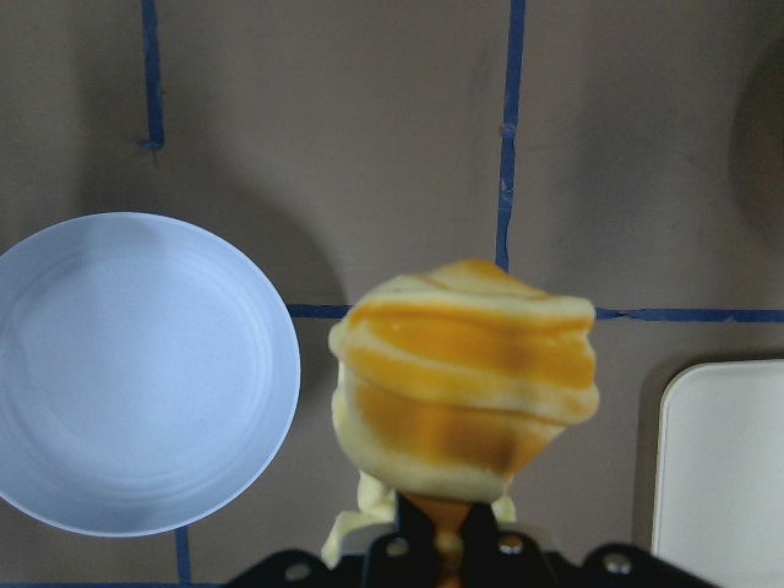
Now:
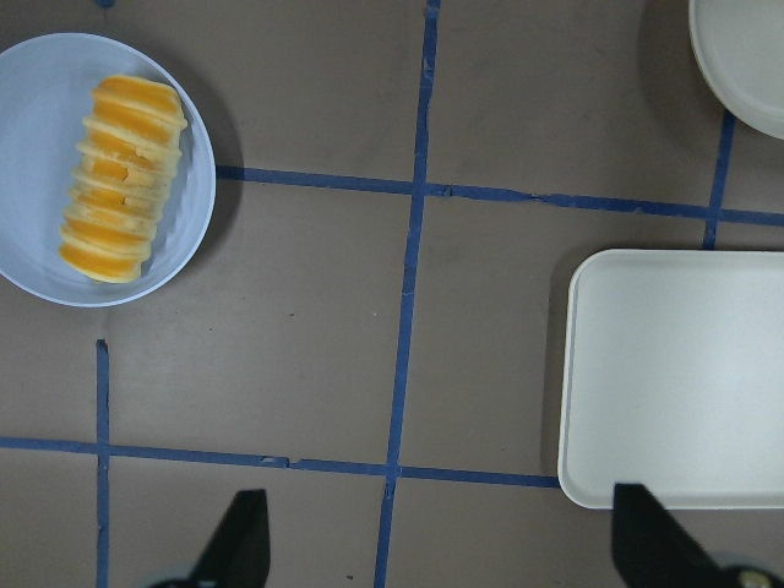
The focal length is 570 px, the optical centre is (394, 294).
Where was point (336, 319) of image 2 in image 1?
hidden
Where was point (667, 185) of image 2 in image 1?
[759, 292]
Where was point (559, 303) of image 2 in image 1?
[648, 416]
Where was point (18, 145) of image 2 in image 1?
[70, 297]
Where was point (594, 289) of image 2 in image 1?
[685, 402]
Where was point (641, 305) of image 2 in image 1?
[733, 413]
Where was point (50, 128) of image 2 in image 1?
[103, 277]
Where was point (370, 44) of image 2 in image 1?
[443, 169]
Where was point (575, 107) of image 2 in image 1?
[663, 219]
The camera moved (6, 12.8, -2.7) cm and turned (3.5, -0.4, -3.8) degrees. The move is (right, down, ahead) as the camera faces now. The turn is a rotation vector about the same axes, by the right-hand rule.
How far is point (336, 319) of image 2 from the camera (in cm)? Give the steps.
In image 1: hidden, so can't triangulate
Depth by eye ≈ 46.5 cm
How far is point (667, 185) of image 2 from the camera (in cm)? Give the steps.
In image 1: (759, 292)
Lens distortion: small
Corrected for the turn = (759, 292) rotated by (-3.5, 0.4, 3.8) degrees = (764, 351)
Disparity in y = 351 - 185 = 166 px
Pixels from centre = 351 - 294 = 57 px
Depth = (focal length · move down - pixels from centre · move ahead) / disparity = (570 · 12.8 - 57 · (-2.7)) / 166 = (7296 - (-153.9)) / 166 = 7449.9 / 166 = 44.9 cm
